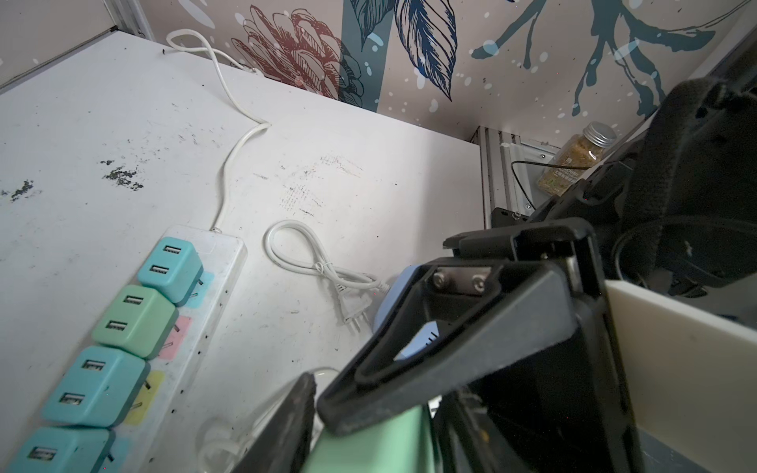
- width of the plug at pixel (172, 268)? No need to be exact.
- 4 centimetres
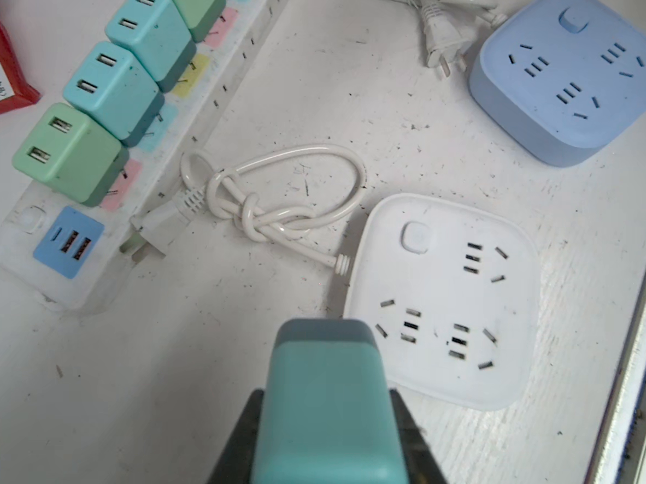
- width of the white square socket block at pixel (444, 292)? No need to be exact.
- 10 centimetres
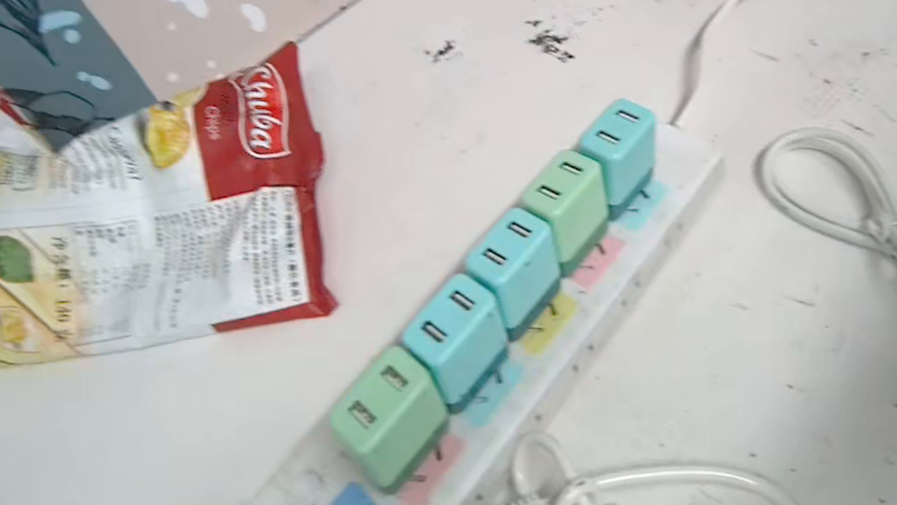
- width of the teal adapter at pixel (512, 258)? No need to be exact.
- 4 centimetres
